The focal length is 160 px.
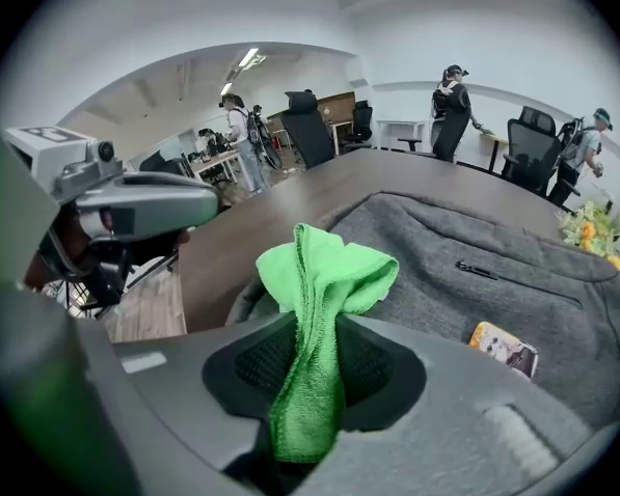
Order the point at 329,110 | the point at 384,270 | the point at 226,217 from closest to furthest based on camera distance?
the point at 384,270
the point at 226,217
the point at 329,110

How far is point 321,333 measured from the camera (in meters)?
0.089

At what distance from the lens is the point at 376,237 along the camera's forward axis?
0.171 metres

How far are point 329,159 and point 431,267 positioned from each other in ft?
4.416

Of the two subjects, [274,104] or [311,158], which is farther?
[274,104]

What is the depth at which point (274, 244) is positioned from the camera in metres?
0.258

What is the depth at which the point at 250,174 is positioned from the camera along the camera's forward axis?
221.0cm

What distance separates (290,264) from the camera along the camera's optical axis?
11.3cm

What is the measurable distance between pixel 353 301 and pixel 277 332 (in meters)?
0.055

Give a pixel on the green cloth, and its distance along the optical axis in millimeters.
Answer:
(319,321), 89 millimeters

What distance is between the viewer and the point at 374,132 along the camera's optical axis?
8.445ft

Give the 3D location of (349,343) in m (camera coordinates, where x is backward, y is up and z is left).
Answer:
(-0.078, -0.053, -0.021)

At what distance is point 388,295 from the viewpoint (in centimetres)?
13.3

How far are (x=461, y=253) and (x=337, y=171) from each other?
419 millimetres

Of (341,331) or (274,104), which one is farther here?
(274,104)

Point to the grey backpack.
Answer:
(483, 279)

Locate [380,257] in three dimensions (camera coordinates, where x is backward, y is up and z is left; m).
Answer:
(-0.108, -0.008, -0.051)

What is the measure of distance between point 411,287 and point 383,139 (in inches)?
148.02

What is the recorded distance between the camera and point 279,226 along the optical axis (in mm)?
295
